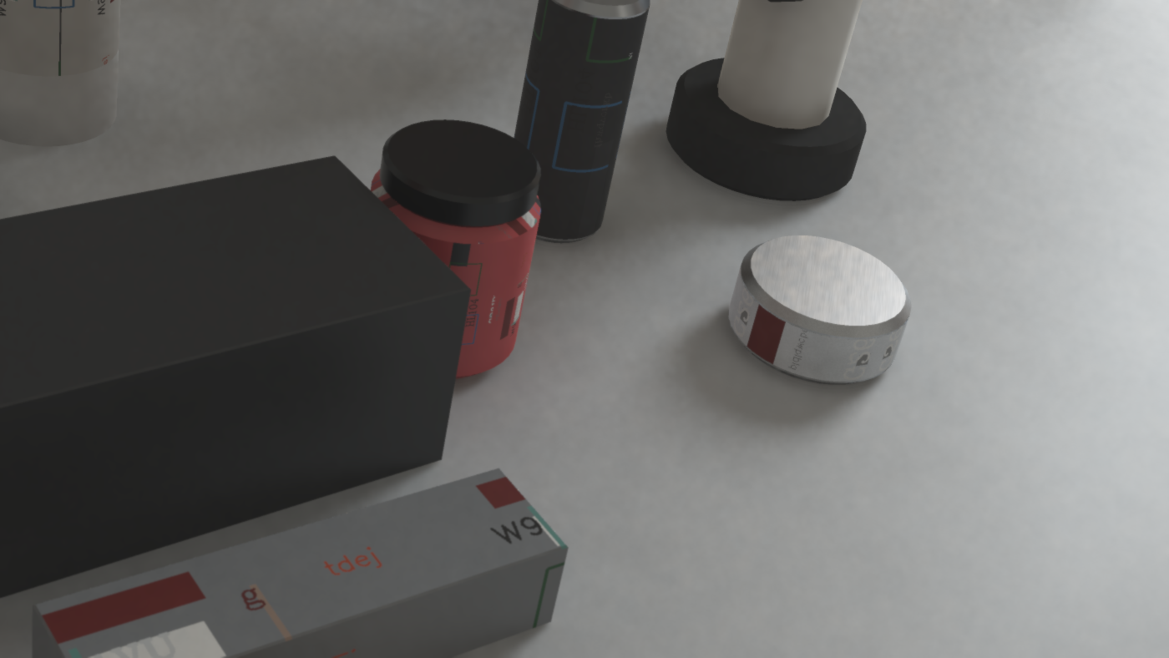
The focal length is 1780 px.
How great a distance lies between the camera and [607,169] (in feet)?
2.929

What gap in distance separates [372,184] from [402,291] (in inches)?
3.89

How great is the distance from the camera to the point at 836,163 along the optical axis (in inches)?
38.69

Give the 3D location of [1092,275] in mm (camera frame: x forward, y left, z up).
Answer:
(982, -281, 29)

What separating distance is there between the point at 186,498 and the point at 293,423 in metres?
0.049

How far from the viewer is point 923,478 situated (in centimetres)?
80.3

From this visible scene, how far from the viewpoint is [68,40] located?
868 millimetres

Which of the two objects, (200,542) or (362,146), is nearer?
(200,542)

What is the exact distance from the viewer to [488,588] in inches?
25.52

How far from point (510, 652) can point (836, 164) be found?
1.362 ft

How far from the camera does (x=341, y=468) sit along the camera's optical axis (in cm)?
71.6

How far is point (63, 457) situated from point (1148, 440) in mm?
514

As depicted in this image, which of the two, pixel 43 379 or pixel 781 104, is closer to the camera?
pixel 43 379

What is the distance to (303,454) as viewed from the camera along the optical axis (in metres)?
0.698

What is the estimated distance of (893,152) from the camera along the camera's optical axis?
106.0 centimetres

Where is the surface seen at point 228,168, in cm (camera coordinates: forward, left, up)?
(91.2, 18.3, 8.3)

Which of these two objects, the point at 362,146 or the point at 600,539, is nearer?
the point at 600,539
